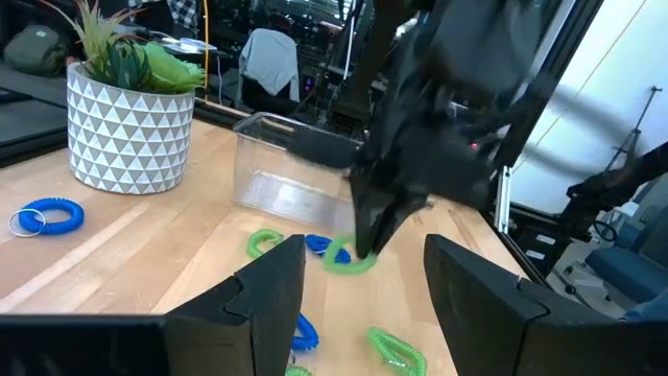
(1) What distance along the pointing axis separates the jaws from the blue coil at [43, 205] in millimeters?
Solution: Moving straight along its axis, the tool tip reaches the level of the blue coil at [43, 205] after 210 mm.
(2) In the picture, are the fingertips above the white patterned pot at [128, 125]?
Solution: No.
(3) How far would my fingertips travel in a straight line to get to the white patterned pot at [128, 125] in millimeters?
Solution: The white patterned pot sits 361 mm from the gripper's fingertips.
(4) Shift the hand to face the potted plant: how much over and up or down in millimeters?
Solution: Aiming the tool tip at the potted plant without moving forward requires 230 mm to the left and 42 mm up.
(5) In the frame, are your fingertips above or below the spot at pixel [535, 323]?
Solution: The fingertips appear above the spot at pixel [535, 323] in the frame.
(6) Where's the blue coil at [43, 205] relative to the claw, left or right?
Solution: In this image, the blue coil at [43, 205] sits on the gripper's left.
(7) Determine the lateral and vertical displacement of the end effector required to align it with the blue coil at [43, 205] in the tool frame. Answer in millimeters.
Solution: The sideways and vertical offset from the gripper's axis to the blue coil at [43, 205] is 302 mm to the left and 70 mm down.
